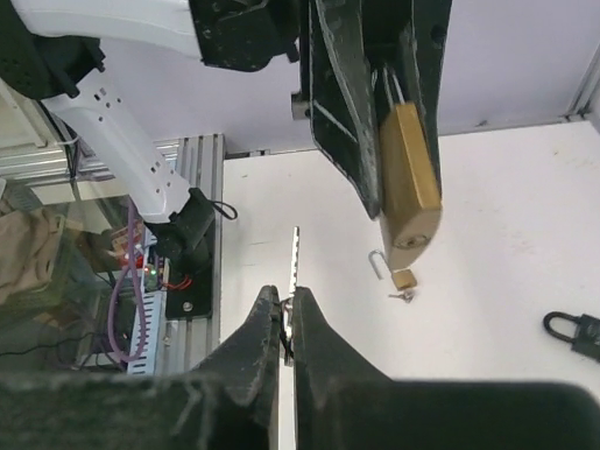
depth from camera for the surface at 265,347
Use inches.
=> Around 3.6 in.
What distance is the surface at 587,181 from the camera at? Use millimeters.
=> Around 775 mm.
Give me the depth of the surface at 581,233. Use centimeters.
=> Around 70.8 cm.
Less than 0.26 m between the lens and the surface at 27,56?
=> No.
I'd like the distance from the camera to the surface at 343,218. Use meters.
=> Around 0.758 m.
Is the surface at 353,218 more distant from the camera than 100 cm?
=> No.
